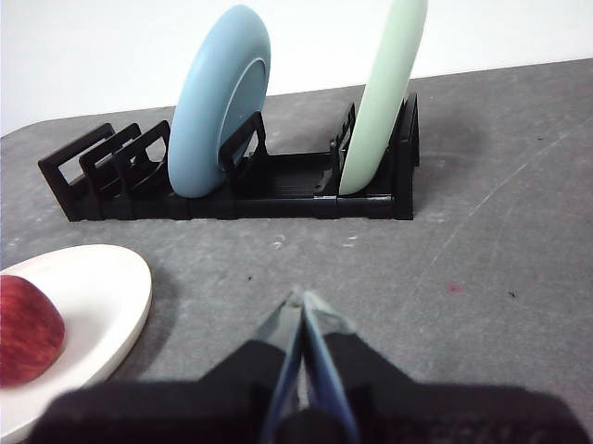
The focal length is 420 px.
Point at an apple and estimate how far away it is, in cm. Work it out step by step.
Location: (31, 324)
Opposite edges: (32, 284), (32, 379)
Size in the image = 379 - 284 = 95 px
Actual size ≈ 6.4 cm
Depth = focal length × actual size / size in the image = 420 × 6.4 / 95 = 28.3 cm
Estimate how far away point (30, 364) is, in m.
0.276
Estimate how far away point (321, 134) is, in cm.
59.0
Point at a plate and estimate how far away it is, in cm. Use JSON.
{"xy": [97, 284], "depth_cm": 36.7}
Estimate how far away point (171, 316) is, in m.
0.327
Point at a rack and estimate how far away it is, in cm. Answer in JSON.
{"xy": [122, 185], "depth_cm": 46.1}
